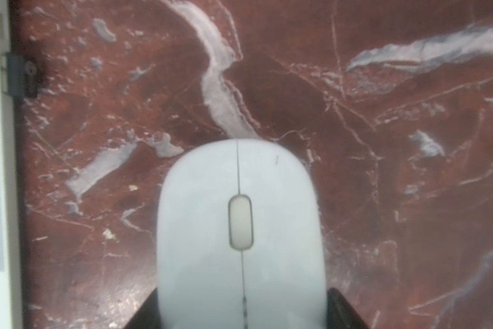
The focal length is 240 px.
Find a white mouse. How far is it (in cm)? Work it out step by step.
Location: (244, 300)
Opposite edges: (157, 263), (323, 258)
Size in pixels = √((323 - 157)² + (263 - 258)²) = 166 px
True size ≈ 5.4 cm
Distance = focal length · true size / size in pixels = 240 · 5.4 / 166 = 7.8 cm
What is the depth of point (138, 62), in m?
0.095
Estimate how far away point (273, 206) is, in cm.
8.1
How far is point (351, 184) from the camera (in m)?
0.103
